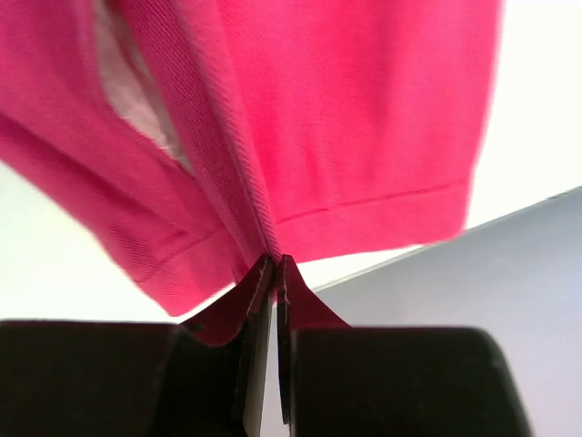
How far away from the viewer does the spot at pixel (325,63) sit? Report lengths in cm. Answer in JSON.

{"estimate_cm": 14.9}

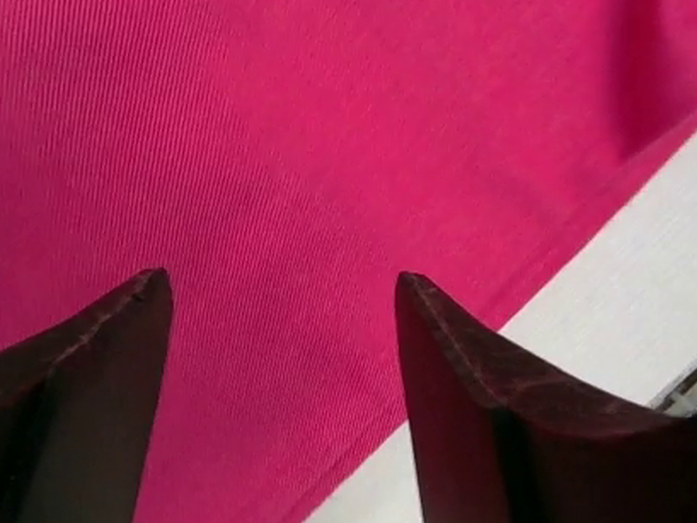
How far away from the viewer does the spot at pixel (612,232) sit? Report lengths in cm. Answer in JSON.

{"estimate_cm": 25.7}

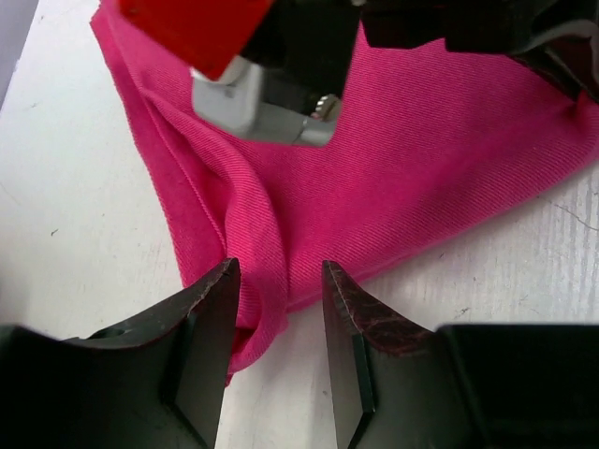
How far away from the viewer does the spot at pixel (263,386) sit? Report lengths in cm. Answer in JSON.

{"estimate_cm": 21.7}

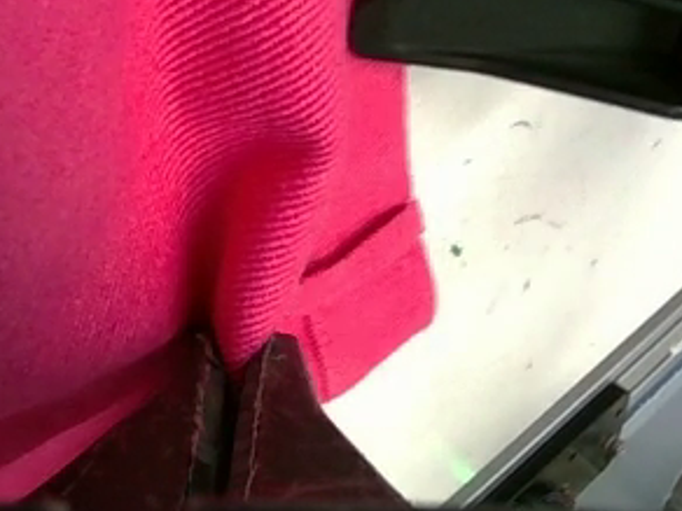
How far away from the viewer does the spot at pixel (435,341) sit? Report lengths in cm. Answer in JSON.

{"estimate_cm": 32.7}

